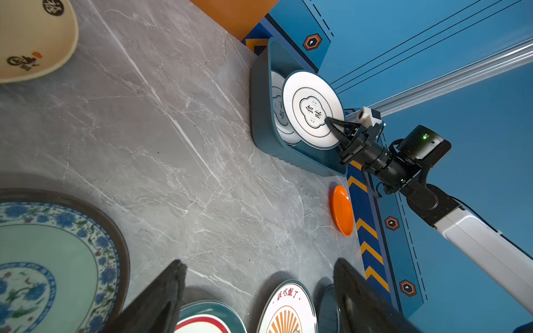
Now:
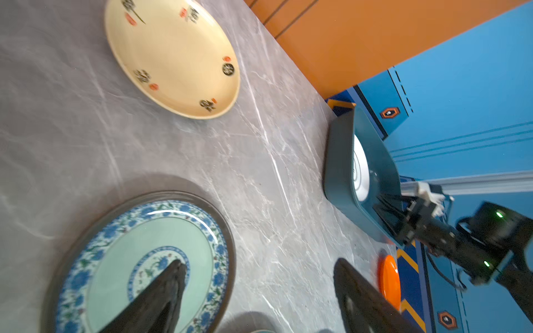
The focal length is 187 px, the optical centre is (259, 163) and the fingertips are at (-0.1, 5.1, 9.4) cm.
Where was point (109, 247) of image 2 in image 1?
out of view
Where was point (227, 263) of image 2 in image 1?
[116, 254]
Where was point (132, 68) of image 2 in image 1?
out of view
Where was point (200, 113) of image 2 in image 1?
[7, 75]
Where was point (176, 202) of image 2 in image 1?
out of view
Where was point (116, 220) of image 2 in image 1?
out of view
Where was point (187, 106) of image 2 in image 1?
out of view
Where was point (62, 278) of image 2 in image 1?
out of view
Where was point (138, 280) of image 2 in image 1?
out of view
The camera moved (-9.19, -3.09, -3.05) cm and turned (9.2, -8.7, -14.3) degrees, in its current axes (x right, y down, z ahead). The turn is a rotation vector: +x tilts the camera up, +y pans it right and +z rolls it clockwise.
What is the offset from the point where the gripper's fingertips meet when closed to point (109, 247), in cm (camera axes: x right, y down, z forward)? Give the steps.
In image 1: out of view, so can't triangulate
Estimated depth: about 15.7 cm
Right of the camera: about -12.6 cm
Down from the camera: about 6.7 cm
Offset = (right, down, depth) - fingertips = (-12.6, 6.7, 15.7) - (-0.1, 5.1, 9.4) = (-12.5, 1.6, 6.3) cm
If I closed now, would that point be between the fingertips? no
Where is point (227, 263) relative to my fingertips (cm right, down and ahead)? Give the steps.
In image 1: (116, 254)
Lens distortion: small
Corrected for the turn = (116, 254) rotated by (-9.2, 8.7, 14.3) degrees = (128, 247)
Disparity in x = 128 - 227 = -99 px
Pixels from centre = 128 - 259 = -131 px
Depth = (focal length * move right - pixels from centre * move ahead) / disparity = (187 * (-9.19) - (-131) * (-3.05)) / (-99) = (-1718.53 - 399.55) / (-99) = -2118.08 / (-99) = 21.4 cm
Right of the camera: about -3.7 cm
Down from the camera: about 10.7 cm
Offset = (right, down, depth) - fingertips = (-3.7, 10.7, 21.4) - (-0.1, 5.1, 9.4) = (-3.6, 5.6, 12.0) cm
If I closed now, would that point be between the fingertips? no
